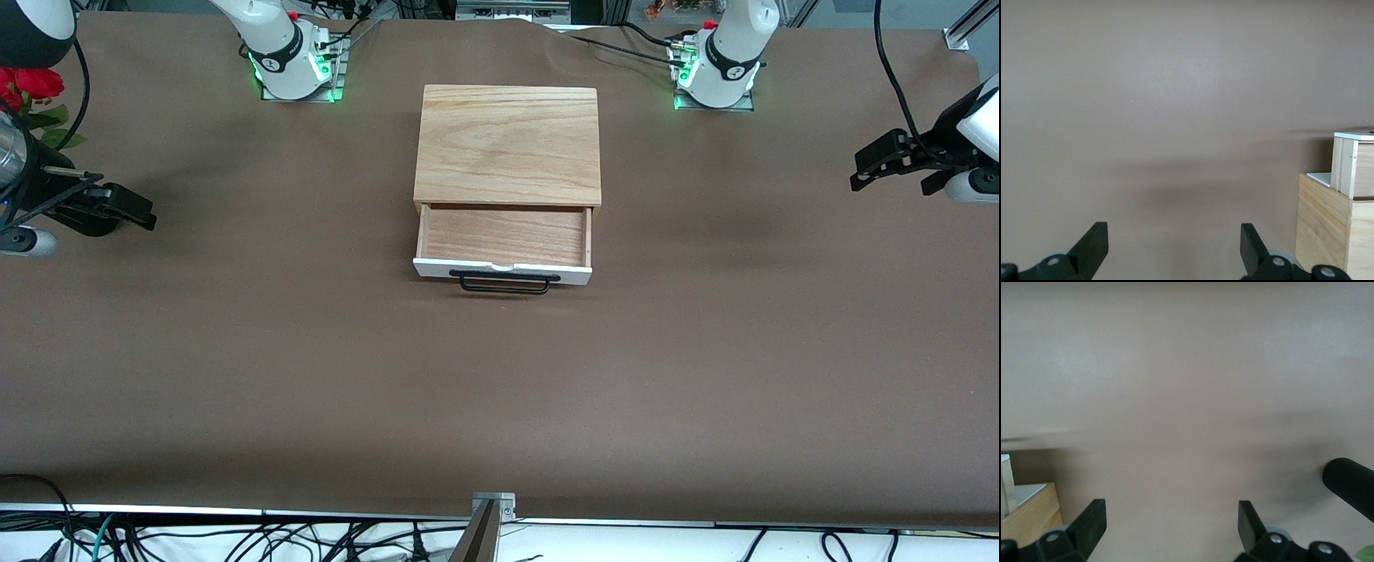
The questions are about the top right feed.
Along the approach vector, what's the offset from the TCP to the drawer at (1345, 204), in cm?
approx. 27.6 cm
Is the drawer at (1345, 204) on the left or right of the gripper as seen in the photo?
right
